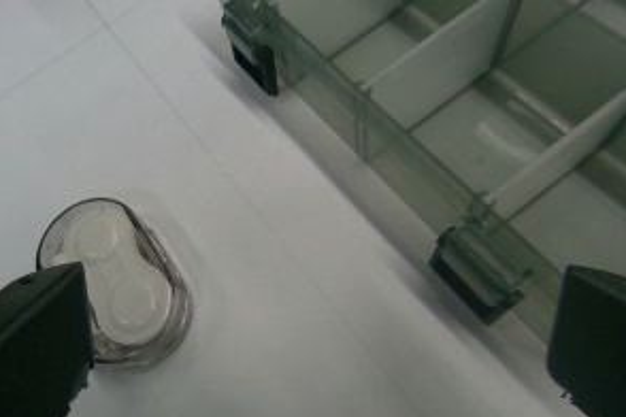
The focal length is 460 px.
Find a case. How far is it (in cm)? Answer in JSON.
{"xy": [113, 281], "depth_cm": 15.6}
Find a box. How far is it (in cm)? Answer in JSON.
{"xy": [507, 118], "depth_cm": 16.7}
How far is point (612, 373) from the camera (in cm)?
7.6
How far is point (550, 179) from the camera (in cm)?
14.5
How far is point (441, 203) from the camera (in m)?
0.131
